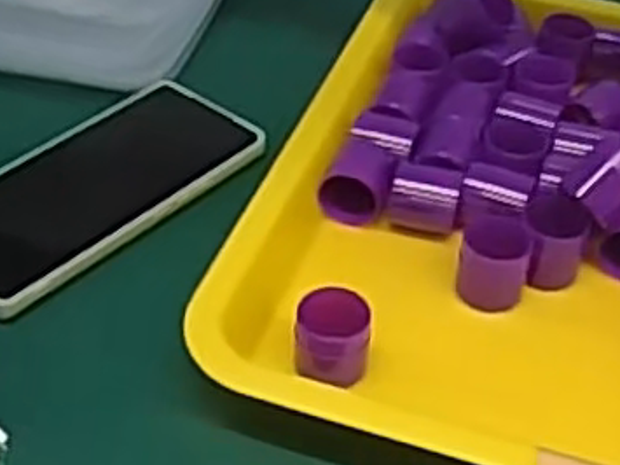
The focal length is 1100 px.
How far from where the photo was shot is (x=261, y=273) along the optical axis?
0.458 m

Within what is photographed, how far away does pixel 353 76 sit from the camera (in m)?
0.550

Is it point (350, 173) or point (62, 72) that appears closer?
point (350, 173)

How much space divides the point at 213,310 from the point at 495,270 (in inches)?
4.71

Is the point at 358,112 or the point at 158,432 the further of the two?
the point at 358,112

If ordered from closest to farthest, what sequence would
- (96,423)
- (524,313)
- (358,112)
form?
(96,423) < (524,313) < (358,112)

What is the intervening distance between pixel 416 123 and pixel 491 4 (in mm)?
97

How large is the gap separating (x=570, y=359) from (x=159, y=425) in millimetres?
168

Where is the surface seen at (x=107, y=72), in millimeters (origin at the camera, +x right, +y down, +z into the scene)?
(-105, -83, 571)

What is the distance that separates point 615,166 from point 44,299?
246 millimetres

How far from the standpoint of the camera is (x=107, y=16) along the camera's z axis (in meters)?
0.570

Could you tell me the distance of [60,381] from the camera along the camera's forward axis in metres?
0.434

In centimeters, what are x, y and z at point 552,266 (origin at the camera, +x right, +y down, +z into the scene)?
(10.4, 1.5, 47.5)

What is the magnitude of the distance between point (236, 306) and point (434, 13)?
227 millimetres

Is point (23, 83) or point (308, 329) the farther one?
point (23, 83)

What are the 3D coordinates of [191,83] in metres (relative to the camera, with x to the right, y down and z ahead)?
(-0.063, -0.079, 0.581)

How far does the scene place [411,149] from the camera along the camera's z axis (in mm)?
511

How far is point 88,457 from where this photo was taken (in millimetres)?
405

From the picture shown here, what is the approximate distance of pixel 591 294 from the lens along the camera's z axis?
0.478 m

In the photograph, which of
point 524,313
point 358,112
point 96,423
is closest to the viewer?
point 96,423

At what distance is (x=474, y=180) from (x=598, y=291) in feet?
0.235

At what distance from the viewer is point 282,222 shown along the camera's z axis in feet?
1.569

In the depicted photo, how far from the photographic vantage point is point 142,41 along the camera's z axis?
57.6 cm
